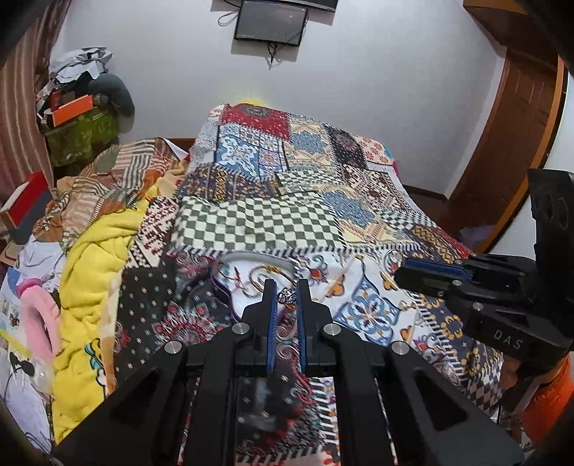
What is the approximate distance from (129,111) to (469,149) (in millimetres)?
3018

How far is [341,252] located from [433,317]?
183mm

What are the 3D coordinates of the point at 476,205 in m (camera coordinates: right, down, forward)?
(1.718, -0.226, 1.450)

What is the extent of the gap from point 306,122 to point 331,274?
0.666m

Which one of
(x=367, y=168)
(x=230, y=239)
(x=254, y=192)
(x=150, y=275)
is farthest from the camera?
(x=367, y=168)

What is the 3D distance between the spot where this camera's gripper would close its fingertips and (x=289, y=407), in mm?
137

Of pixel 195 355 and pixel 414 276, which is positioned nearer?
pixel 195 355

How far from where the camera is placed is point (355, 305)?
28.1 cm

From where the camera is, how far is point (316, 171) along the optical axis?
0.599 meters

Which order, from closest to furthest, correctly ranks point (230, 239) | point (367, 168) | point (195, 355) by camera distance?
point (195, 355), point (230, 239), point (367, 168)

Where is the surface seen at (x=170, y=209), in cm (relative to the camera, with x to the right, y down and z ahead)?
(-20.3, -3.7, 34.2)

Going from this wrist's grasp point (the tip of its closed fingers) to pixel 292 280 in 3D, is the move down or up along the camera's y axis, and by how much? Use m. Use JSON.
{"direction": "down", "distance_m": 0.023}

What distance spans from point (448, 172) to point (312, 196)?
2203 mm

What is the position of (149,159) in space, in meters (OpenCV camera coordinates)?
(-0.580, -0.299, 0.760)

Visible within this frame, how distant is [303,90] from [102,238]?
4.626 feet

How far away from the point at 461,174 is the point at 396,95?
1.182m

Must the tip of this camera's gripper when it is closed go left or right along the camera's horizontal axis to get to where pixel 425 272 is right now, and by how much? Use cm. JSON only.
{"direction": "right", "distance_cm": 9.4}

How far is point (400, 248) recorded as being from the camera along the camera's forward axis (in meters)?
0.345

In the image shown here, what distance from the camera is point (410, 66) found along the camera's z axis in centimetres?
108.5

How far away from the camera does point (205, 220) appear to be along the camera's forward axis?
30.9cm

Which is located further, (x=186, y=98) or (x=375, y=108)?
(x=375, y=108)

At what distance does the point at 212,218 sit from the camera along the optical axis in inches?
12.40

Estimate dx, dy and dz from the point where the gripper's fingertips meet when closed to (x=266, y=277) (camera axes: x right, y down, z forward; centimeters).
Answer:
(-2.5, 2.0, 12.5)

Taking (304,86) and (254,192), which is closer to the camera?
(254,192)

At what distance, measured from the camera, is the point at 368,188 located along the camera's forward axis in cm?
66.9

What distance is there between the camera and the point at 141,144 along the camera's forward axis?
77.2 centimetres

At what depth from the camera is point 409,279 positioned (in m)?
0.135
